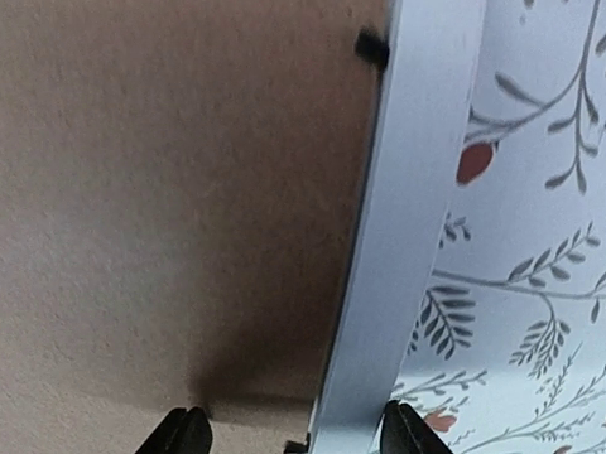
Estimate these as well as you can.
[request] What is the depth value of point (x=172, y=57)?
[reply] 7.0 cm
[request] Where in the image can you see a rail?
[reply] (x=408, y=159)
[request] Camera-to-point (x=524, y=61) range?
[reply] 7.9 cm
